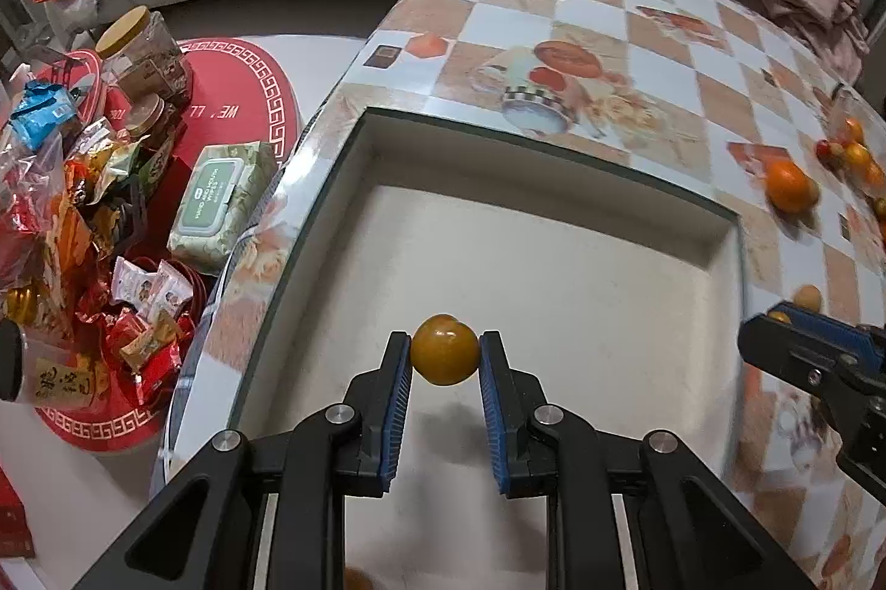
### closer to camera: the green wipes pack at pixel (223, 202) or the yellow-orange tomato at pixel (445, 349)?
a) the green wipes pack
b) the yellow-orange tomato
b

### Let's figure out how wide the yellow-orange tomato at pixel (445, 349) is. [inches] A rough figure will do.
1in

### Which is closer: the checkered tablecloth at pixel (625, 31), the beige tray at pixel (540, 178)?
a) the checkered tablecloth
b) the beige tray
b

